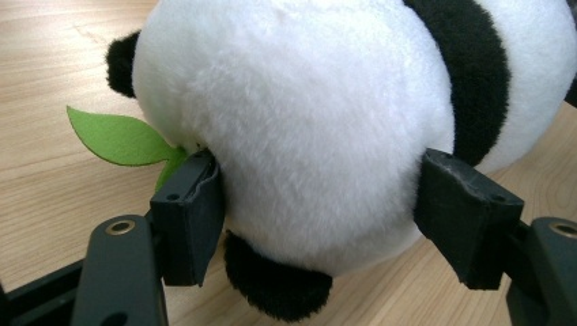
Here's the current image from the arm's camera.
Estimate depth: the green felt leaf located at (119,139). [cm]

16.6 centimetres

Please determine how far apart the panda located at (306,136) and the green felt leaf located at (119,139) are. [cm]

12.7 centimetres

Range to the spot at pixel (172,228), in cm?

6.9 centimetres

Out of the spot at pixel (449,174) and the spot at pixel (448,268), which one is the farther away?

The spot at pixel (448,268)

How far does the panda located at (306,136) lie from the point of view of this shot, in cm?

9.1 centimetres

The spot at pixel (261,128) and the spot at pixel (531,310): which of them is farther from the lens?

The spot at pixel (261,128)

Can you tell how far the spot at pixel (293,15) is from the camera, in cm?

8.1 centimetres

